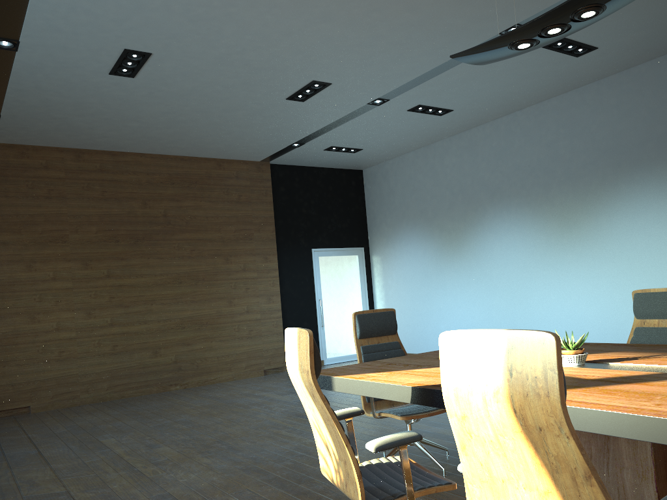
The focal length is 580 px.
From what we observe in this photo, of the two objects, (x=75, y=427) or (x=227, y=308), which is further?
(x=227, y=308)

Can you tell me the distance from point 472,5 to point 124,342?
652cm

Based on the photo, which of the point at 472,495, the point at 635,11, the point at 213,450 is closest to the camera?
the point at 472,495

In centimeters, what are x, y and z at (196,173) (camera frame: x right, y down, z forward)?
(-224, -169, 944)

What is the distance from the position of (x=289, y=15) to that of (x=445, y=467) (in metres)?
3.91

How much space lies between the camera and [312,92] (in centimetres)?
693

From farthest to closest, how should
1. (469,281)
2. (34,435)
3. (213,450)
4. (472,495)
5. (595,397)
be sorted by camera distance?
(469,281) → (34,435) → (213,450) → (595,397) → (472,495)

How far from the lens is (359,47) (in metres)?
5.79

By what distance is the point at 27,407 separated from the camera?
7.90 m

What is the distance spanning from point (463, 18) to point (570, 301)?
13.8 ft

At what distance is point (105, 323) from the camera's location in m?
8.48

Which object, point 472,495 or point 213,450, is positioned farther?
point 213,450

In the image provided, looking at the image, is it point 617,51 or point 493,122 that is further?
point 493,122

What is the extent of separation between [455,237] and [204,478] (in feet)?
21.1

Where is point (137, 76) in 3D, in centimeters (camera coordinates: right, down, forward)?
(-206, -210, 605)

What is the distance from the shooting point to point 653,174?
683 cm

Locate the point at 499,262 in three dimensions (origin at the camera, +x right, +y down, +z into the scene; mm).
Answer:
(2530, -222, 8773)

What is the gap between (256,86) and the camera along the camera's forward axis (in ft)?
21.7

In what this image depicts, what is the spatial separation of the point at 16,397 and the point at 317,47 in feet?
19.8

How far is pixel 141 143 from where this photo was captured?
846 cm

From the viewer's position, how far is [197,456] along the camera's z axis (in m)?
4.86

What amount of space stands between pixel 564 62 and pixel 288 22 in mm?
3398

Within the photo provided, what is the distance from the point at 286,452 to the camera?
473 cm
